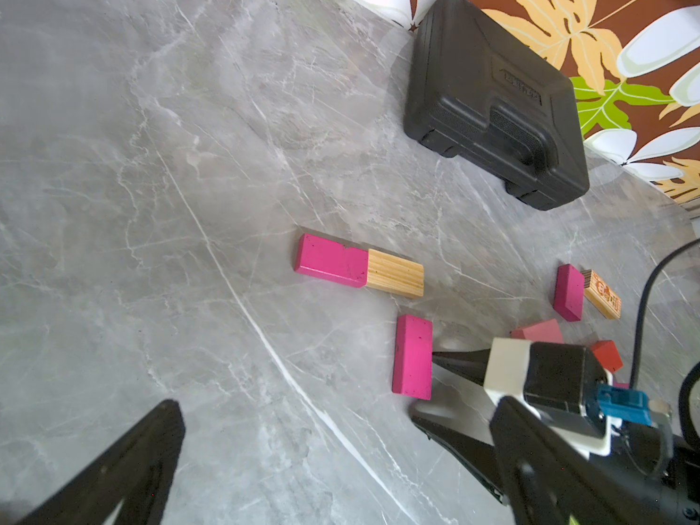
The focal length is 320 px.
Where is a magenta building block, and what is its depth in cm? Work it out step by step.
Location: (569, 283)
Edges: (566, 320), (573, 266)
Size in pixels = √((573 - 566)² + (320 - 266)²) = 54 px
True size ≈ 6.4 cm
Depth = focal length × true size / size in pixels = 320 × 6.4 / 54 = 37.9 cm
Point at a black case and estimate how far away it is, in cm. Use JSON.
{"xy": [490, 108], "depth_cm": 34.6}
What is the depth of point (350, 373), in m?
0.253
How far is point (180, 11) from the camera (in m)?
0.291
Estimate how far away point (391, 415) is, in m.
0.256
